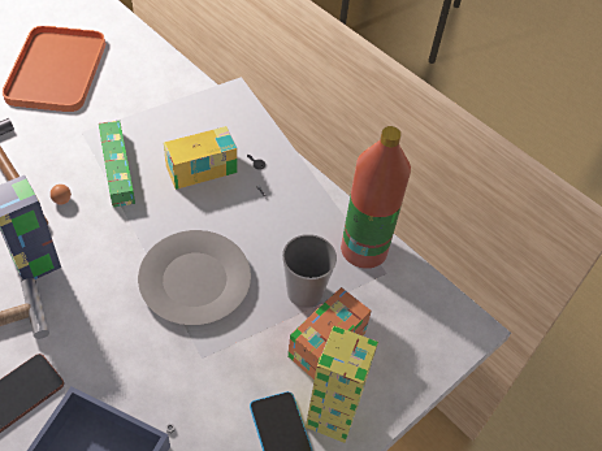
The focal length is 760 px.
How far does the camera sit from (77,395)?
116.9 cm

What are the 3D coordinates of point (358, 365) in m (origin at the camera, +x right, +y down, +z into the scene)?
(0.077, 0.191, 1.043)

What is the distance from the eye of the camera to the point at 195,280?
4.456ft

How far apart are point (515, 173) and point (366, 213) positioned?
1.125ft

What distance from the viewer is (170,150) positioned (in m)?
1.447

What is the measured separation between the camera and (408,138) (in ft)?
5.333

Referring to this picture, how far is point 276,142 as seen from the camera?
1575 millimetres

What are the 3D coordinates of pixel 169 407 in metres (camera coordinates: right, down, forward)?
(-0.212, 0.293, 1.217)

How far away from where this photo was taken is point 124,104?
1613mm

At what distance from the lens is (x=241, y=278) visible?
1356 mm

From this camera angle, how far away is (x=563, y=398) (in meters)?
2.224
